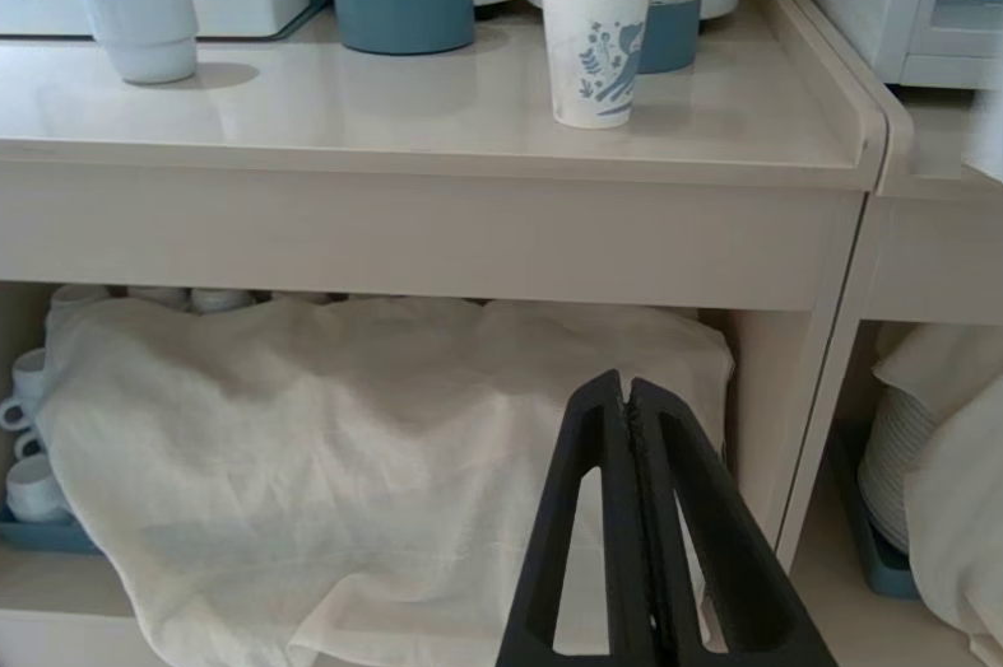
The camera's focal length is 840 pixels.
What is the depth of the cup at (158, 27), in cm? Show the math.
Physical size: about 7.1 cm
Endpoints: (91, 27), (196, 27)
Size in pixels = 196 - 91 = 105 px
Distance from the camera = focal length * physical size / size in pixels = 840 * 7.1 / 105 = 56.8 cm
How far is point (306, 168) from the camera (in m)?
0.523
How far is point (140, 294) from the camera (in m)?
0.916
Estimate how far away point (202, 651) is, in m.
0.833
